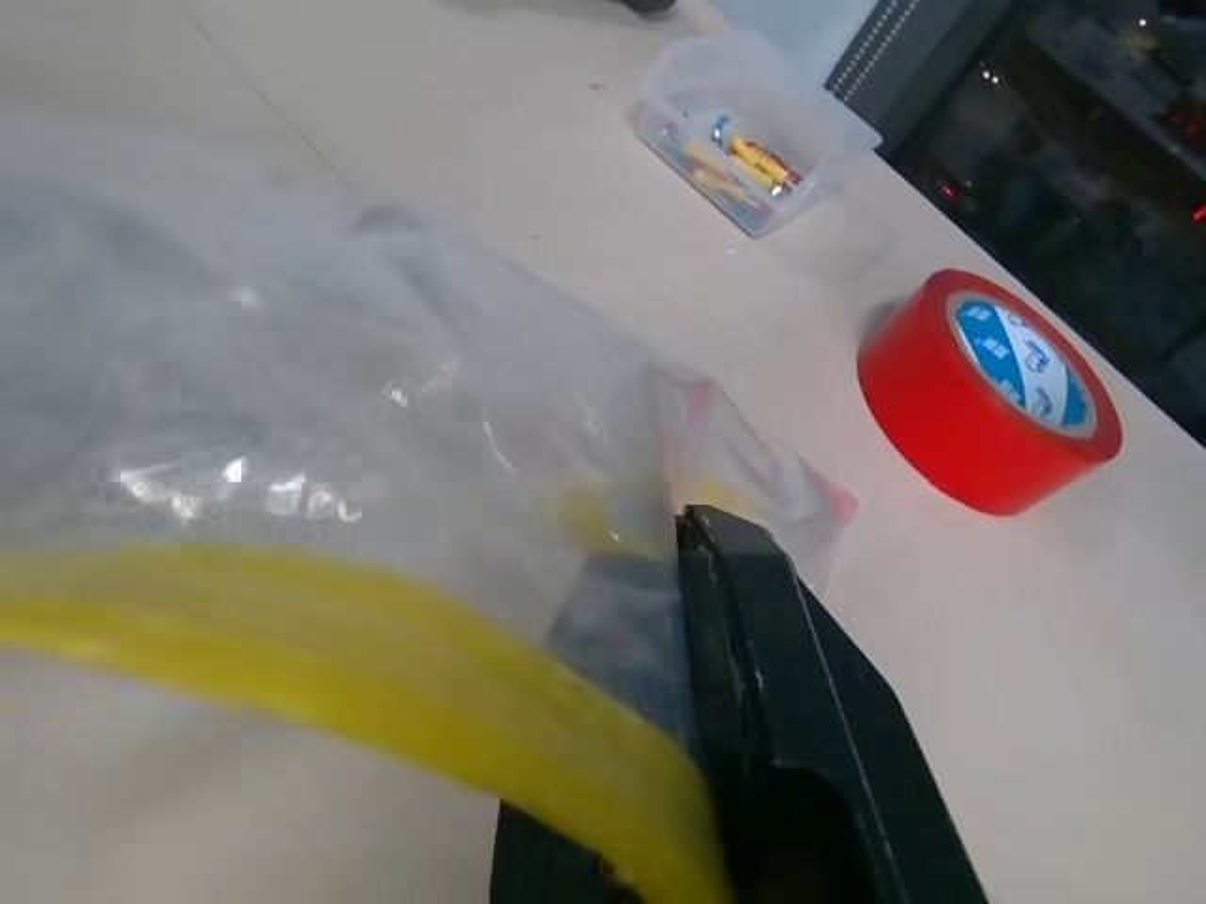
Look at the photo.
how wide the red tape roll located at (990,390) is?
Looks like 10.3 centimeters.

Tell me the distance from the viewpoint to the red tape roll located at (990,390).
29.4 centimeters, roughly.

